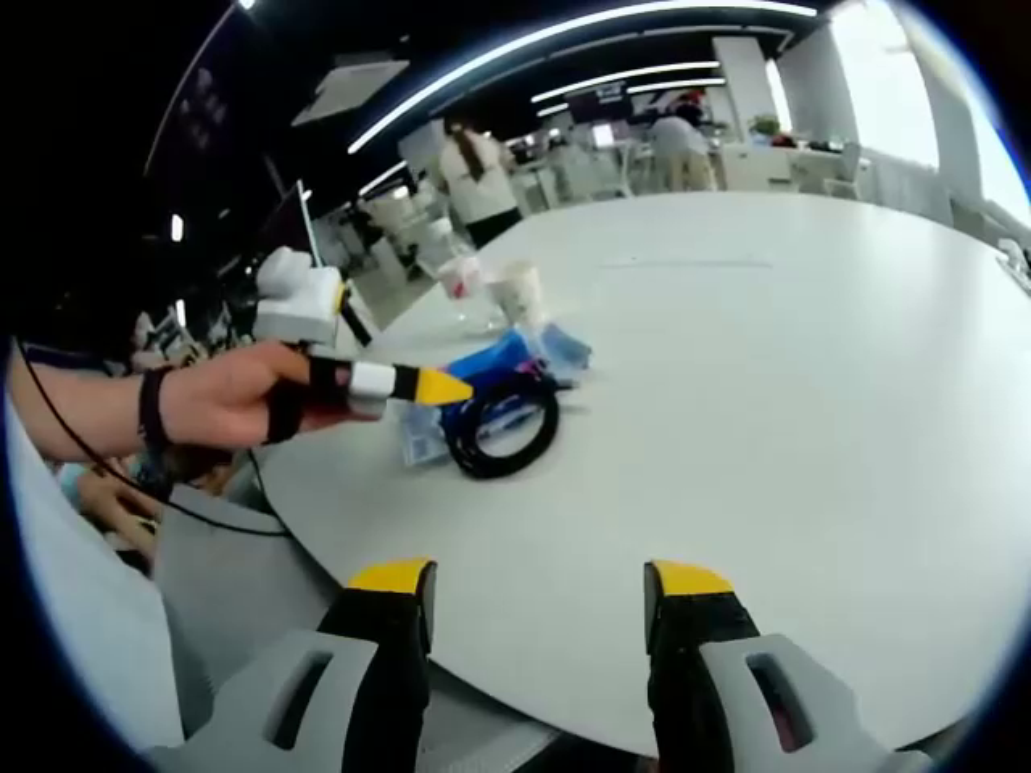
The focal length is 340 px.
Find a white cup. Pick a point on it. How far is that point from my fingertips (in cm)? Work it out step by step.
Where the fingertips would meet: pixel (559, 540), depth ≈ 12.8 cm
White cup: pixel (513, 289), depth ≈ 40.0 cm
Ahead = object depth - fingertip depth = 40.0 - 12.8 = 27.2 cm
Right of the fingertips ≈ -3.3 cm
Down from the fingertips ≈ -19.2 cm
Straight-line distance = √(ahead² + right² + down²) = √(27.2² + (-3.3)² + (-19.2)²) = 33.5 cm
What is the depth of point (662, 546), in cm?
18.9
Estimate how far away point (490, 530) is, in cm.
24.3
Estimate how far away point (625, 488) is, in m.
0.23
